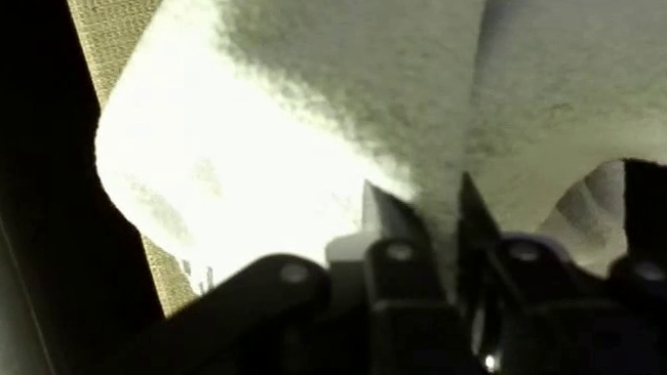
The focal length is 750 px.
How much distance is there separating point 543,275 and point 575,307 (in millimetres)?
17

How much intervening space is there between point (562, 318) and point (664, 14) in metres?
0.105

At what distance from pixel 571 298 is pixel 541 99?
6.5 cm

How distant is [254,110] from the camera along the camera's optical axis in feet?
0.535

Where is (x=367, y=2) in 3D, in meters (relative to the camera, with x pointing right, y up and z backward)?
(0.008, 0.041, -0.167)

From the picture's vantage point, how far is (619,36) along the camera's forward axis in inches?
6.87

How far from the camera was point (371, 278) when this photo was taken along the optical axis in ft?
0.402

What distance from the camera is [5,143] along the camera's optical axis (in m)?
0.700

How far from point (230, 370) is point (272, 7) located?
0.089m

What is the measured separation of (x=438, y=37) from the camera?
16.3 cm

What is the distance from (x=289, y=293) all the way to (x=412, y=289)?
1.9cm

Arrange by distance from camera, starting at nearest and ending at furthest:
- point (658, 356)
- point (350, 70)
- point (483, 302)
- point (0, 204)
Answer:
point (658, 356)
point (483, 302)
point (350, 70)
point (0, 204)

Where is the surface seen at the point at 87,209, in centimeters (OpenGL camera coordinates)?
(-27.2, -2.4, -81.9)

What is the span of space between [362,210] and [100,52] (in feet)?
1.747

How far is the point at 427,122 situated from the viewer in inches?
6.11

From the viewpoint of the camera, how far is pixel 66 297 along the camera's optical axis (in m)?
0.777

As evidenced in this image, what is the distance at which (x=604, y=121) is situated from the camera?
17.0 cm

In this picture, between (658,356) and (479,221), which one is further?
(479,221)

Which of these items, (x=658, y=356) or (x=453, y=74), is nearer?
(x=658, y=356)

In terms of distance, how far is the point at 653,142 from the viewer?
0.176m

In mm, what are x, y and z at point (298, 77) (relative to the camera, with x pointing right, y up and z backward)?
(-8, 24, -159)

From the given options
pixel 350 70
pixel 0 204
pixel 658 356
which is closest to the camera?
pixel 658 356
